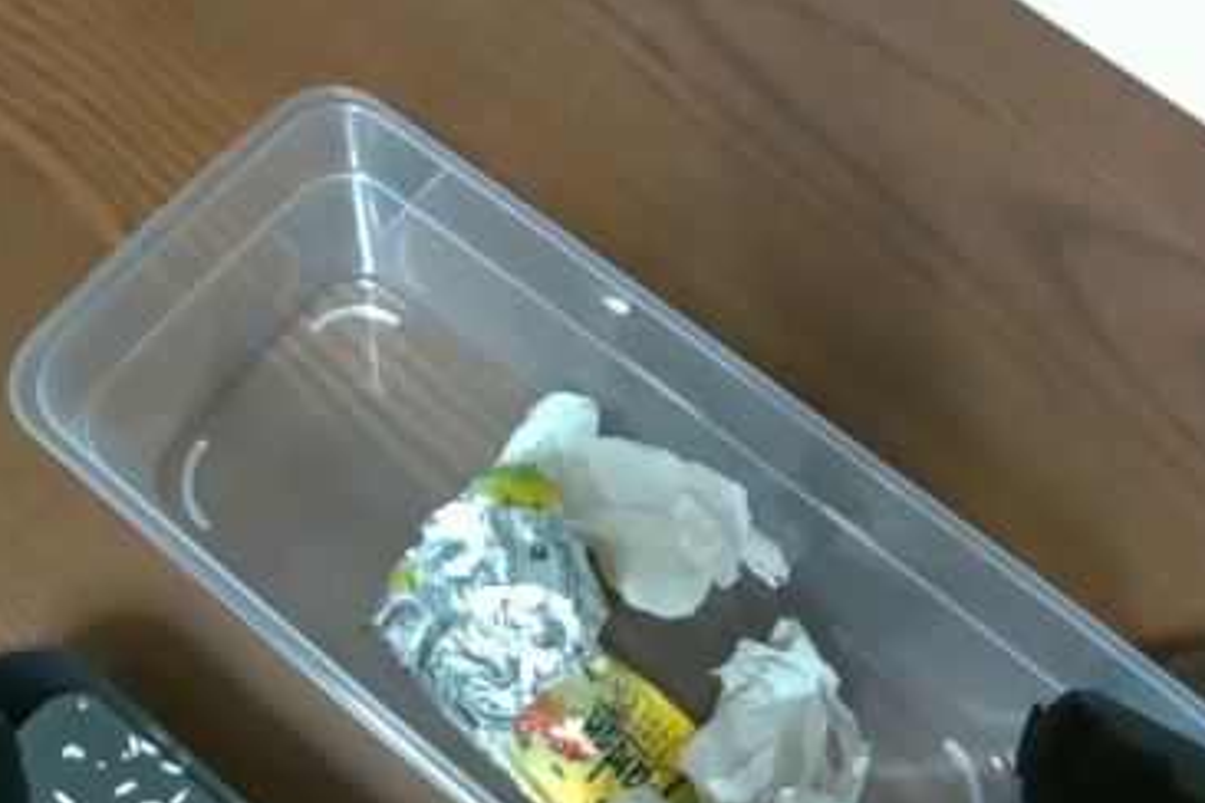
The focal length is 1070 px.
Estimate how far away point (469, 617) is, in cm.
31.9
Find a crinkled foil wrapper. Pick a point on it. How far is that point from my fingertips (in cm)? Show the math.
Where the fingertips would meet: at (507, 755), depth ~ 9.5 cm
Crinkled foil wrapper: at (492, 620), depth ~ 31.6 cm
Forward = object depth - fingertip depth = 31.6 - 9.5 = 22.1 cm
Right of the fingertips ~ -0.7 cm
Down from the fingertips ~ 3.8 cm
Straight-line distance = sqrt(forward**2 + right**2 + down**2) = sqrt(22.1**2 + (-0.7)**2 + 3.8**2) = 22.4 cm
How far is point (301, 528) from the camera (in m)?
0.36
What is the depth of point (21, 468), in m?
0.36
